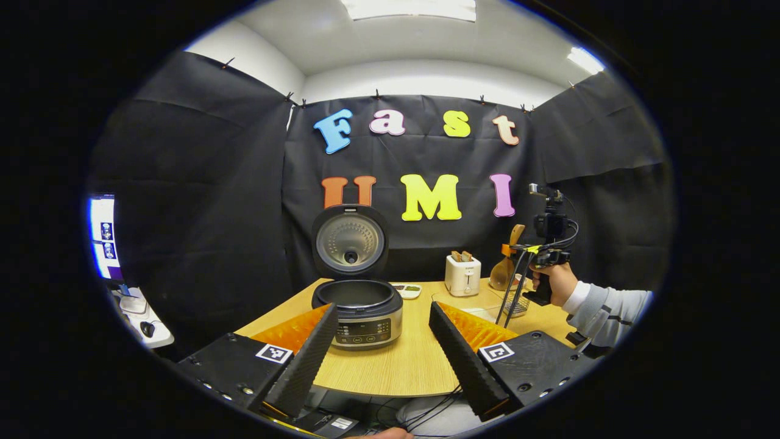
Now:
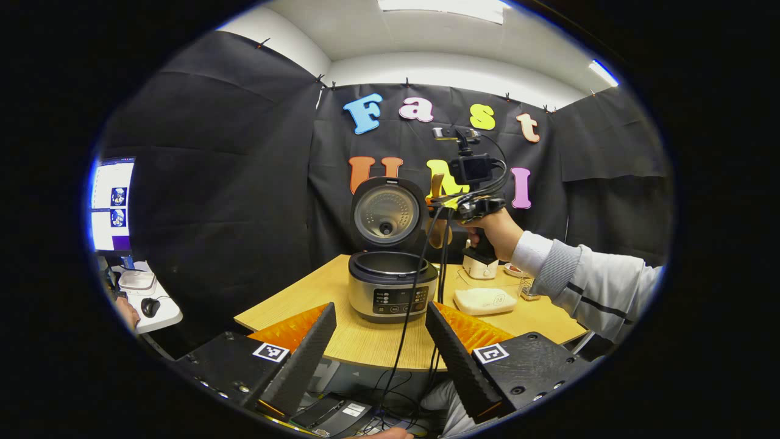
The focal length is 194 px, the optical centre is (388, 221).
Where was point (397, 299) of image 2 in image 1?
[358, 331]
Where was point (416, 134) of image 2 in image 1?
[388, 149]
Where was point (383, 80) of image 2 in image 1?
[353, 93]
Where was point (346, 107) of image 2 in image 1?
[316, 126]
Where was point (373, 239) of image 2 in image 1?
[339, 268]
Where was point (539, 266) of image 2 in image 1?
moved
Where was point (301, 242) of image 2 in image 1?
[281, 266]
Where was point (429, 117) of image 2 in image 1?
[400, 129]
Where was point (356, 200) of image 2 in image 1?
[316, 230]
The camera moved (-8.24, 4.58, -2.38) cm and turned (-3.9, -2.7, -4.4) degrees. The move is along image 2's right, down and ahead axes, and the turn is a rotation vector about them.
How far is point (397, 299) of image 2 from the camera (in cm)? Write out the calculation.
In image 1: (358, 331)
Lens distortion: too large to triangulate
Depth by eye ≈ 38.7 cm
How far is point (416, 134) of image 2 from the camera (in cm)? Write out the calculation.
In image 1: (388, 149)
Lens distortion: too large to triangulate
Depth by eye ≈ 102.6 cm
